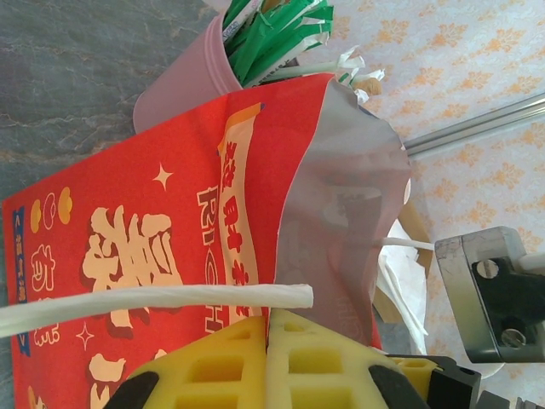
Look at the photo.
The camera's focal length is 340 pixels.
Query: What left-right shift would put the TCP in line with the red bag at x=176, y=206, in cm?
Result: Left: 4.3 centimeters.
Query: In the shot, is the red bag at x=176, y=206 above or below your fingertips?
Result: Above.
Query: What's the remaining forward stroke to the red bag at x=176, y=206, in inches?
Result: Roughly 2.6 inches.
